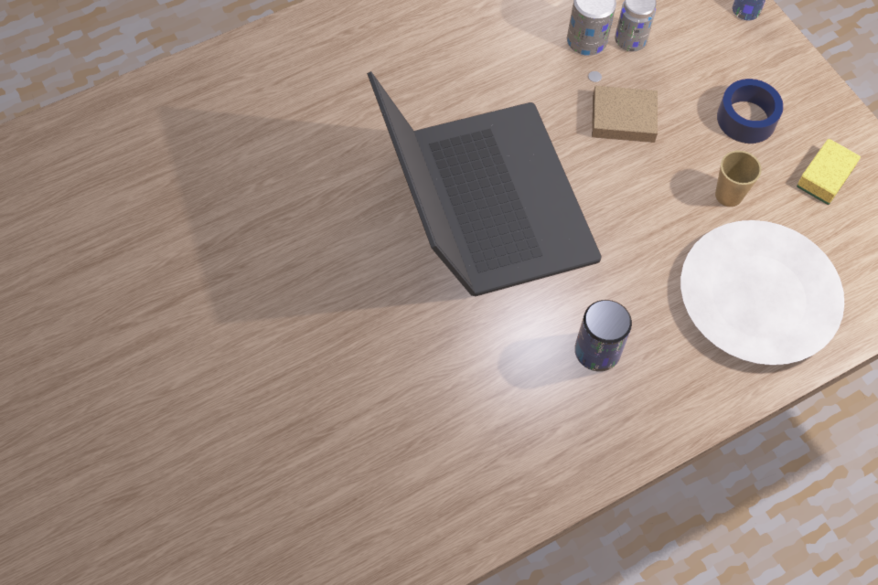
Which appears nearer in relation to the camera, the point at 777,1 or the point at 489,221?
the point at 489,221

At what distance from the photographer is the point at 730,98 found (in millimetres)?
2196

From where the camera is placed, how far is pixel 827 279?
81.46 inches

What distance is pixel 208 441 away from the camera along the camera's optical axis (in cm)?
192.0

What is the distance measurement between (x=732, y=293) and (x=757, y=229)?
12.5 centimetres

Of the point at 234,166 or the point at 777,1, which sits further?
the point at 777,1

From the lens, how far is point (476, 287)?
2.046 m

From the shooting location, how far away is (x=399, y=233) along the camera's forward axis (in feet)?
6.898

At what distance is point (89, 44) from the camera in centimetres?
328.0

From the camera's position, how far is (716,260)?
2.089 m

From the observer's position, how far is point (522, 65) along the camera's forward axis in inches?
89.57

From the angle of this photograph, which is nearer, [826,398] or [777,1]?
[826,398]

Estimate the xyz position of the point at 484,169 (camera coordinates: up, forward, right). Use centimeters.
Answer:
(20.8, 215.3, 7.7)

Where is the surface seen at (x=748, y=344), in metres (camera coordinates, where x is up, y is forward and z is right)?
(-0.082, 2.017, 0.491)

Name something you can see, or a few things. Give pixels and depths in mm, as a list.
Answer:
- laptop [492, 196]: 2129 mm
- cup [736, 177]: 2149 mm

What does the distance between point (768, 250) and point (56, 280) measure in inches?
45.71

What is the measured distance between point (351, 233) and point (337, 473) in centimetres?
41.8

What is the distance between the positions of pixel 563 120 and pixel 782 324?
51.7cm
